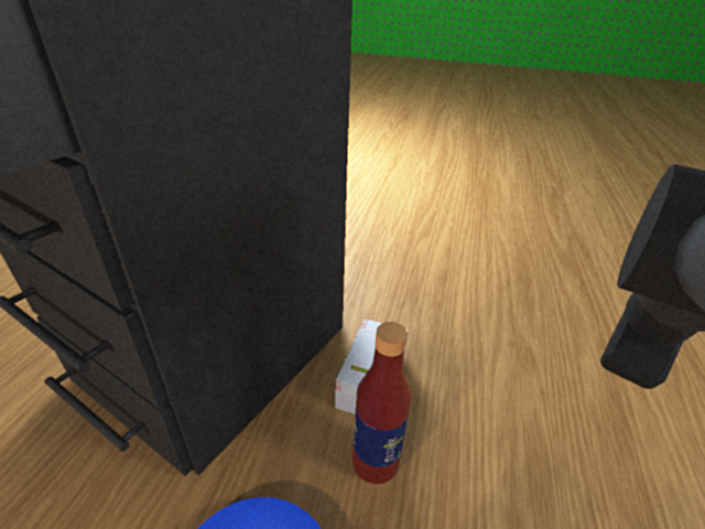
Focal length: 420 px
Query: Does the bottle at column 382, row 408 lie farther from the camera than point column 614, row 117? Reply YES or NO.
Result: NO
Query: How far into the scene is point column 375, row 464, counting from the camera? Measure in m. Number only.
Result: 0.493
Query: closest to cam between point column 525, row 176 and point column 664, row 218?
Result: point column 664, row 218
Query: what depth is point column 281, row 161 at
Measure in m. Number only.
Result: 0.445
Query: Is the camera more than 0.3m away from point column 95, row 398? Reply YES or NO.
Result: YES
Query: How far away does point column 316, row 413 sit from the point where this was shot? Measure in m. Number only.
Result: 0.596
Query: Taking depth into account, what's the distance between the bottle at column 382, row 408 and point column 525, row 176? Measure in m. Number only.
Result: 1.061
Query: how far is it point column 281, row 161 to point column 316, row 413
Measure in m. Number only.
Result: 0.353
